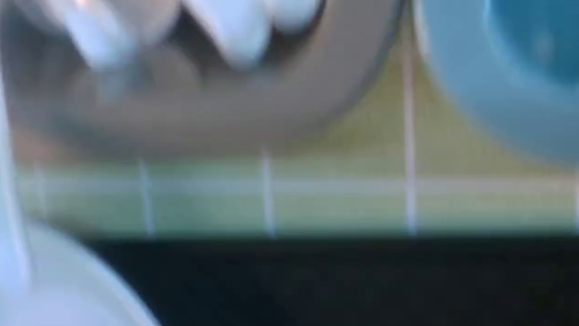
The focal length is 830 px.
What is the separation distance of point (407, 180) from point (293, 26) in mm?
90

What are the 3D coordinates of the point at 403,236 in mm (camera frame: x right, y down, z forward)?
(35, 23, 261)

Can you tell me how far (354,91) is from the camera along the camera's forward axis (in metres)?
0.168

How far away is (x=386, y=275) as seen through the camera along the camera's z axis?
264 mm

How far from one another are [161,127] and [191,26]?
2.7 cm

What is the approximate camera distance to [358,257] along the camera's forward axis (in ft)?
0.875

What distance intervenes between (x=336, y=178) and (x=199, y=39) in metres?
0.082

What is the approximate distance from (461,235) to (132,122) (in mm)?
110

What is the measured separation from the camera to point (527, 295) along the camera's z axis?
247 mm

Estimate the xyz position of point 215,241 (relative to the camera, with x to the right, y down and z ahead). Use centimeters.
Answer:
(-2.5, 2.7, 28.6)

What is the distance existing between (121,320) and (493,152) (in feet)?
0.445

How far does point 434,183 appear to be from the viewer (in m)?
0.253

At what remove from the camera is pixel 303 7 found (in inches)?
7.03

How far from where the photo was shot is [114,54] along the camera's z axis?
0.201m

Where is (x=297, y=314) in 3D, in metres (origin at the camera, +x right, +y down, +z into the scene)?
(0.003, 0.051, 0.278)

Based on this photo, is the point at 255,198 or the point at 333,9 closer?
the point at 333,9

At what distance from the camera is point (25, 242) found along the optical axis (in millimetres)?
209

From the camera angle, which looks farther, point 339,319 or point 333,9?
point 339,319

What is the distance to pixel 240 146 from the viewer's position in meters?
0.185

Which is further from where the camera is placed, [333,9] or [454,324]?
[454,324]

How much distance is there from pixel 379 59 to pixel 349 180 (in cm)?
10.0
